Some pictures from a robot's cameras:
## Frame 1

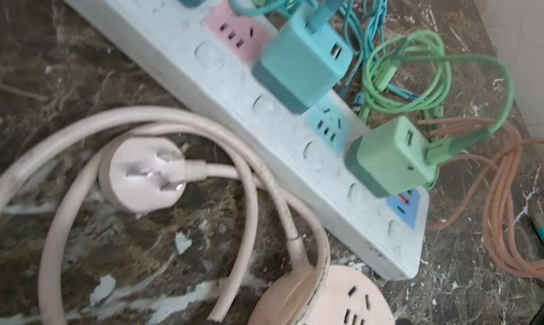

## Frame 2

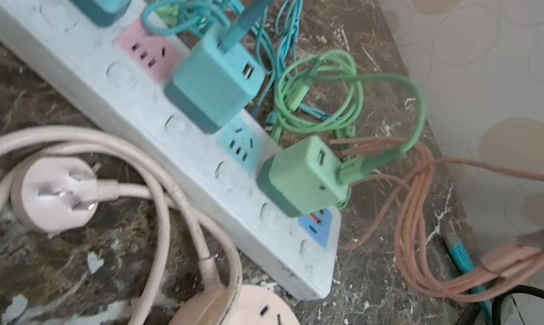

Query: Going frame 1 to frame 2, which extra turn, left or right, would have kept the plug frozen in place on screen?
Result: Left.
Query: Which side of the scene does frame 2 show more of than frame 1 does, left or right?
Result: Right.
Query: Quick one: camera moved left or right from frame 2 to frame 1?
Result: Left.
